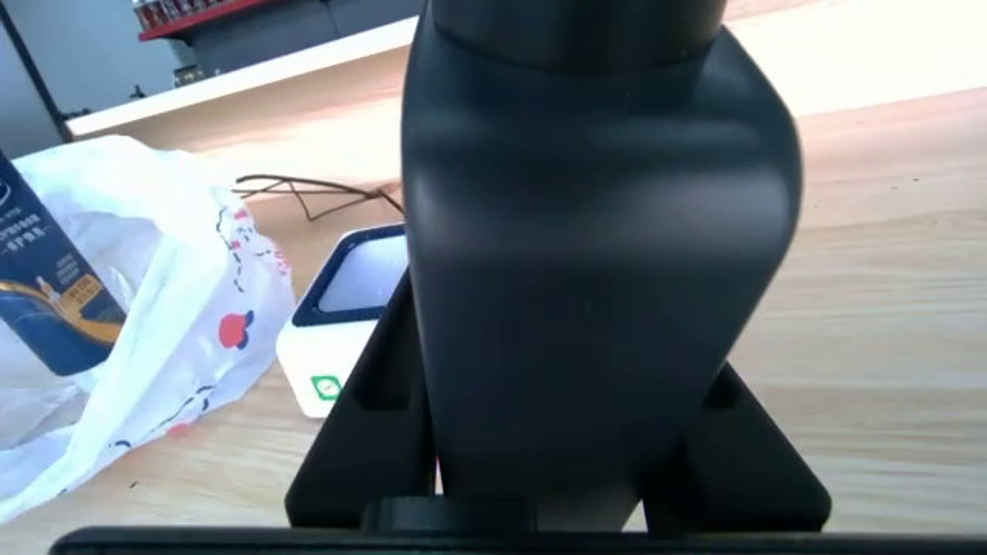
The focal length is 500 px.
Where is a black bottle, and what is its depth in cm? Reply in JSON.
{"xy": [602, 139], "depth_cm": 4.4}
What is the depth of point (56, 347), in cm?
34.0
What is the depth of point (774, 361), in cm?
24.3
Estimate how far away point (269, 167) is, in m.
0.675
